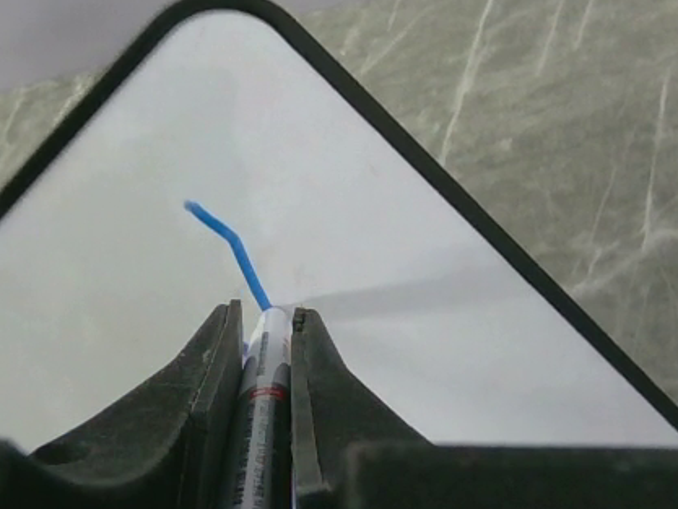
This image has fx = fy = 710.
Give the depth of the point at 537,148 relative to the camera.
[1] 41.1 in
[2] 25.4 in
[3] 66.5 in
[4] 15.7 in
4
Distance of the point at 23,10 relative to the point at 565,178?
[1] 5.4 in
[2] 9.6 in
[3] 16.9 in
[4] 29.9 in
3
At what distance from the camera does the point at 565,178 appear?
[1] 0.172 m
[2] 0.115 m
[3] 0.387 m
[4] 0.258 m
3
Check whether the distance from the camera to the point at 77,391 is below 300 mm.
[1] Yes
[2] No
1
